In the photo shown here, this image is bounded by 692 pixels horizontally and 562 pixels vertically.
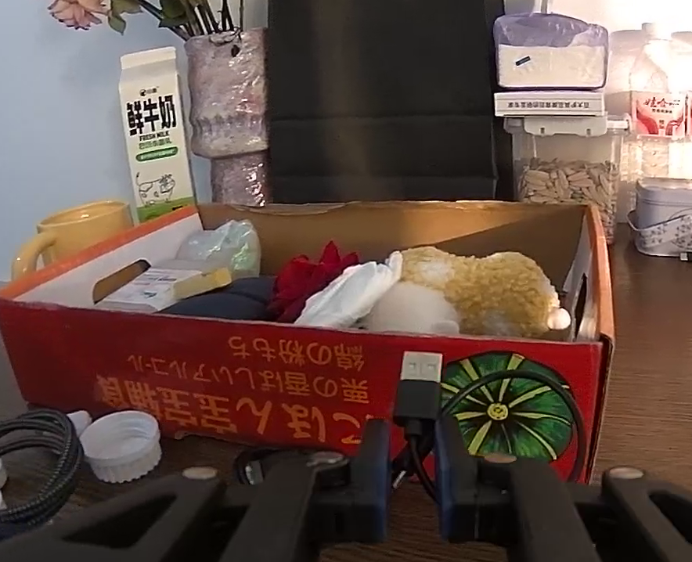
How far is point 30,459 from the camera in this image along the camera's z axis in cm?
26.3

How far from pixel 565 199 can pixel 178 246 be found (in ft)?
1.14

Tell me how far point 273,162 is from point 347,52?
5.94 inches

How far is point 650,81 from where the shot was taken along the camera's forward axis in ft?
1.71

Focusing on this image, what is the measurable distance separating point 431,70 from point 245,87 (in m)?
0.22

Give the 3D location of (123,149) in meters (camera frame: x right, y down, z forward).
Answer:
(-0.368, -0.215, 0.890)

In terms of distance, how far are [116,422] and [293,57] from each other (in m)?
0.46

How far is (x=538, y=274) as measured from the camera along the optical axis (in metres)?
0.31

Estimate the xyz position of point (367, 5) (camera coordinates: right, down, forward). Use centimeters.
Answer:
(1.6, -28.4, 55.4)

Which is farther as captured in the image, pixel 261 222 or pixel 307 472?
pixel 261 222

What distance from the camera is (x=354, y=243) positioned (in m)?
0.45

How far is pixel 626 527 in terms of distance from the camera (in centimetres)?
6.9

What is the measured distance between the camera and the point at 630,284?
41.7 cm

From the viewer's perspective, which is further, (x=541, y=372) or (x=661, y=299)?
(x=661, y=299)

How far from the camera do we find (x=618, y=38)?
532 millimetres

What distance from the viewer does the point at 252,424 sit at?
247 mm

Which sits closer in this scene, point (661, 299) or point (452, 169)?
point (661, 299)
